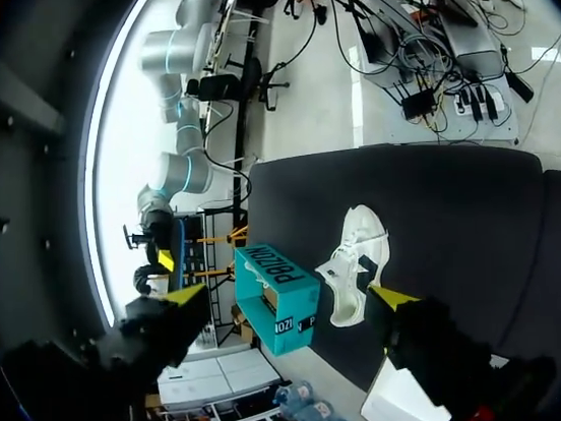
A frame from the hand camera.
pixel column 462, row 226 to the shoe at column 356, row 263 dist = 0.24 m
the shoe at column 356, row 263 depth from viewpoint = 0.42 m
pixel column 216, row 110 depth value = 3.11 m
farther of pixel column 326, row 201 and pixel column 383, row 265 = pixel column 326, row 201
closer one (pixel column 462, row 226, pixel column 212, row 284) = pixel column 462, row 226
